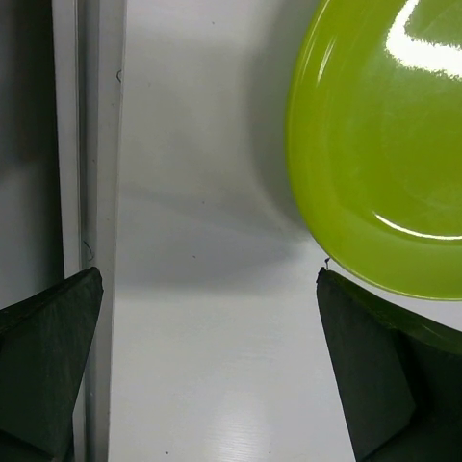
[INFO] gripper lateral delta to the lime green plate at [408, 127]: right 7 cm
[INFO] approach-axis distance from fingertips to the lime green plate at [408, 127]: 3 cm
